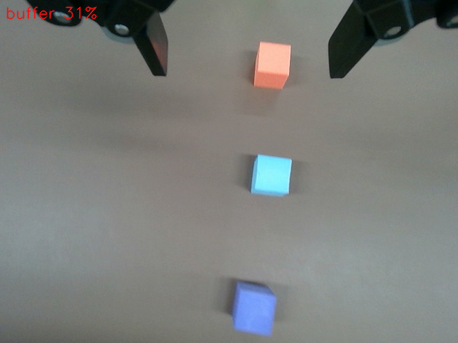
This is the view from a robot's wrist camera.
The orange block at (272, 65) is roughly 6.5 cm across.
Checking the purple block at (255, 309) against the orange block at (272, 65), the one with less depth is the purple block.
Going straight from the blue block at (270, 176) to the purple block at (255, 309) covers 21.4 cm.
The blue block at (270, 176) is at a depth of 46.4 cm.
